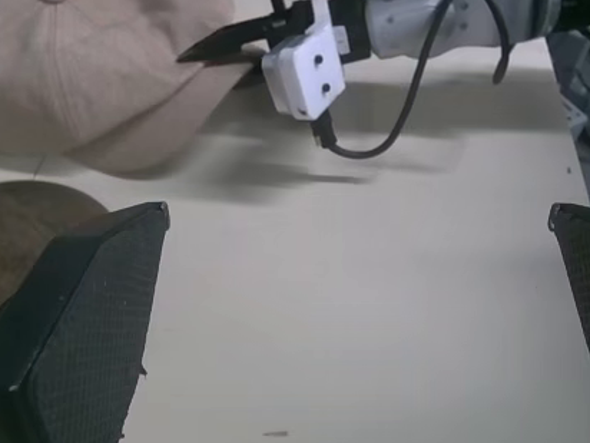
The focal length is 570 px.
Q1. What's the depth to the spot at column 65, row 393?
A) 0.044m B) 0.066m C) 0.029m
A1. B

Q2. Distance of the spot at column 416, row 36 from the lens?
A) 0.360m B) 0.562m
A2. A

Q3. How much is the distance from the spot at column 65, row 393 to the spot at column 414, row 198?
A) 0.336m B) 0.505m
A3. A

Q4. For this image, determine the depth of the spot at column 305, row 42.
A) 0.192m B) 0.113m C) 0.326m
A4. C

